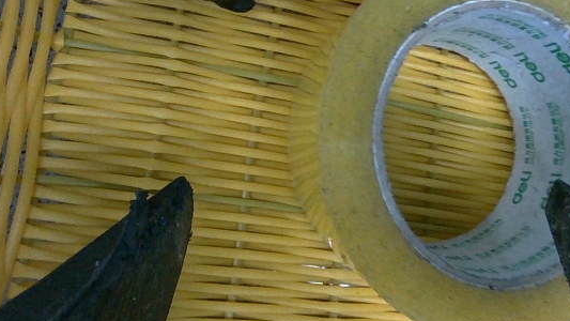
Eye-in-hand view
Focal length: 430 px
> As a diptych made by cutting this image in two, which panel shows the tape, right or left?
Right.
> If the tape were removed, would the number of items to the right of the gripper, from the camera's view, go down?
Yes.
